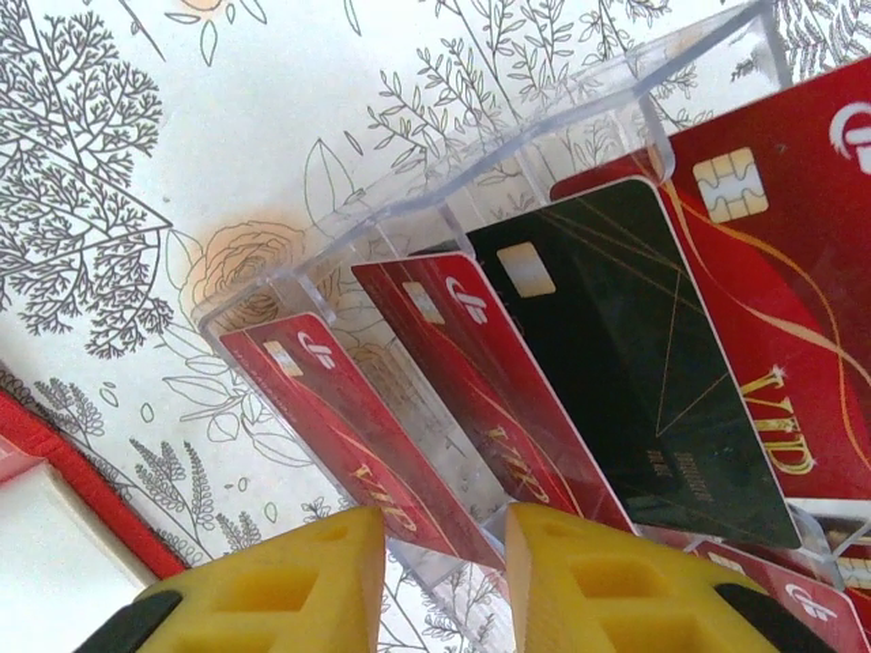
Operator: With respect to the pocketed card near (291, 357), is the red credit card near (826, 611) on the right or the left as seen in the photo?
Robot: Right.
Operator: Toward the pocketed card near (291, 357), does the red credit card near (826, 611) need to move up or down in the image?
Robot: Up.
